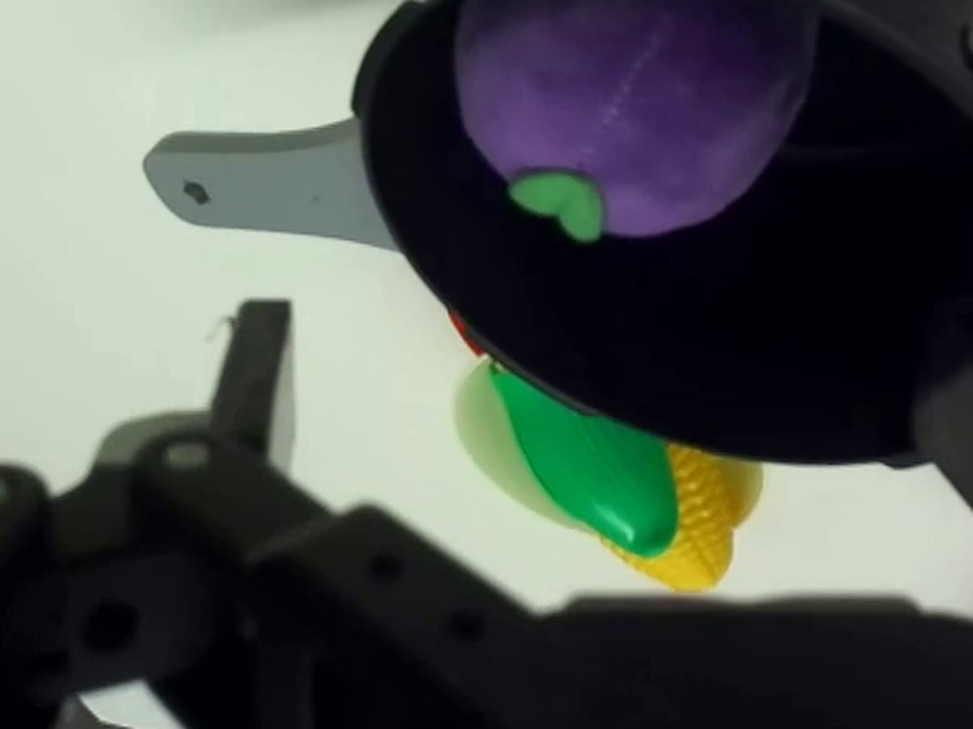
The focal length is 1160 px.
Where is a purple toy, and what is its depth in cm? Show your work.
Position in the image: (635, 67)
Edge pixels: (459, 101), (802, 101)
Apparent size = 802 − 459 = 343 px
True size ≈ 5.7 cm
Depth = focal length × true size / apparent size = 1160 × 5.7 / 343 = 19.3 cm
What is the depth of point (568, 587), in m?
0.424
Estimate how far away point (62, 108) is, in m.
0.375
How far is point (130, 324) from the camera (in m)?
0.438
